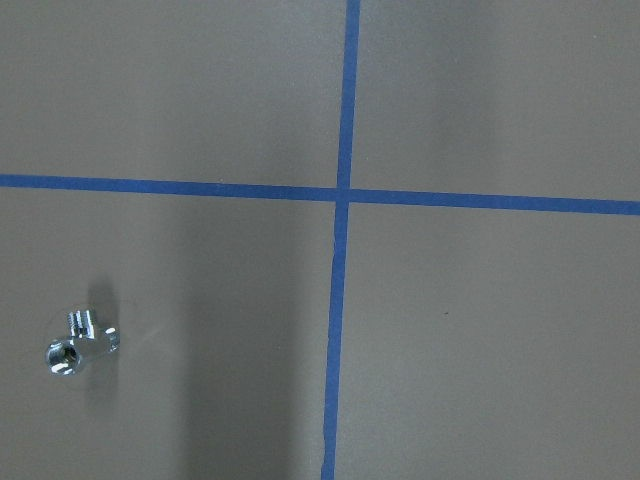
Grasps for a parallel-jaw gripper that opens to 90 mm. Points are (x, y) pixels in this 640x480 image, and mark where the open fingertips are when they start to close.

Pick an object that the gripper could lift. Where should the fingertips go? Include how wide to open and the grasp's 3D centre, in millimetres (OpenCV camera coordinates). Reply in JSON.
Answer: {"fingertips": [[46, 338], [126, 346]], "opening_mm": 60, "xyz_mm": [-169, 75, 332]}

